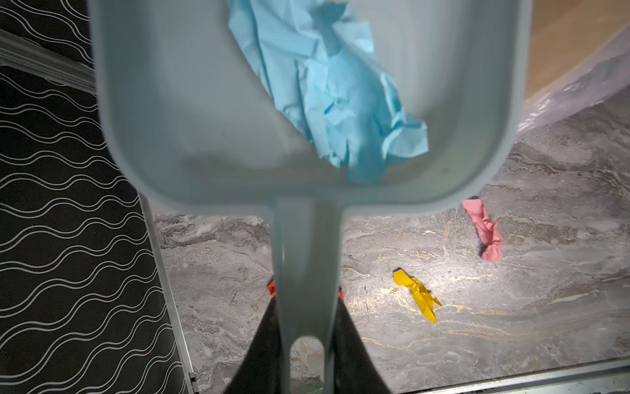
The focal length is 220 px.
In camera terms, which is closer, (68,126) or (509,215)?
(509,215)

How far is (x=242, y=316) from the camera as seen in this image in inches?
17.10

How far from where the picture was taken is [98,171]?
455 millimetres

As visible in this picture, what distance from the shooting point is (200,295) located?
44.8cm

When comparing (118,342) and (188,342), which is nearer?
(118,342)

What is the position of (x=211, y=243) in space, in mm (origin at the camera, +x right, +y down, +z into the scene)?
(-198, 110, 443)

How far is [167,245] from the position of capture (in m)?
0.46

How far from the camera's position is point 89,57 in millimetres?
445

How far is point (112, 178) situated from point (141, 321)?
288 mm

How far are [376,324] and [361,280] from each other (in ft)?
0.25

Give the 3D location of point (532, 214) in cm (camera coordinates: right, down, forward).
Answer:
(35.3, 4.3, 34.9)

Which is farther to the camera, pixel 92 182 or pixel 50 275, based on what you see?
pixel 92 182

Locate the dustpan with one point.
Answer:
(190, 102)

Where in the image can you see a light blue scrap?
[334,95]

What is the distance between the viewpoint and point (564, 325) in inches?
13.51

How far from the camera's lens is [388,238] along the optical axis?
15.21 inches

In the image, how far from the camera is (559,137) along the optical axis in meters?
0.34

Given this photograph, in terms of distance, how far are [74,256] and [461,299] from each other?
0.66 meters

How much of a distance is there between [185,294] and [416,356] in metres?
0.45
